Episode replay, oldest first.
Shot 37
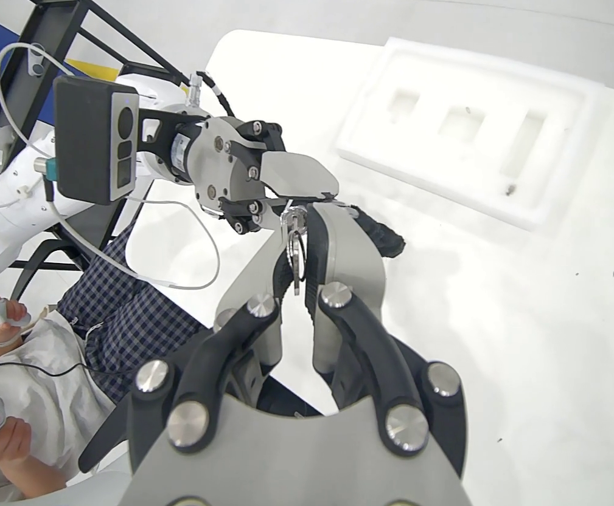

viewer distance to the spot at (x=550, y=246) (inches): 15
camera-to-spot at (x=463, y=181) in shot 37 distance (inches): 15
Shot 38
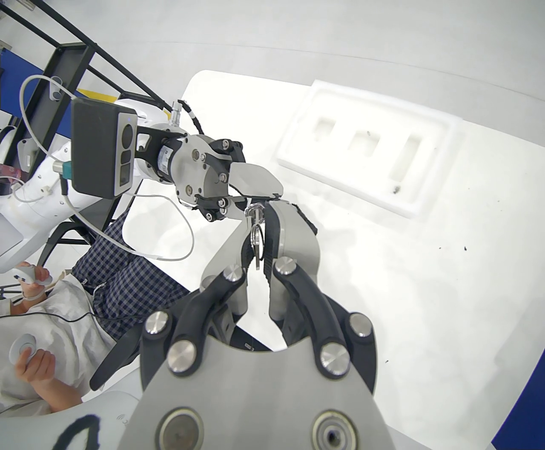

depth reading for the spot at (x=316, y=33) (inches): 48
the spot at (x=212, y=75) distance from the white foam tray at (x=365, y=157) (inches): 20
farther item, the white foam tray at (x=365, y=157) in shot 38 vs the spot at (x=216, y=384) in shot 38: white foam tray at (x=365, y=157) in shot 38
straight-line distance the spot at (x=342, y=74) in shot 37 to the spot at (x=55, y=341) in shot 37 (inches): 35
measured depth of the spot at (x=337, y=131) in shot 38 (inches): 17
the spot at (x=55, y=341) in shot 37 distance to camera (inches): 27
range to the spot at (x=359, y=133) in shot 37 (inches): 18
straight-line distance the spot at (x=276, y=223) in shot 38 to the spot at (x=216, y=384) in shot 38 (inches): 3
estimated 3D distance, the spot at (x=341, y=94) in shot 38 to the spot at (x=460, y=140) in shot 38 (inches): 10
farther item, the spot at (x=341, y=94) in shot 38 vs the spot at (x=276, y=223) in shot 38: spot at (x=341, y=94) in shot 38
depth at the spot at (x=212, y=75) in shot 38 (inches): 24
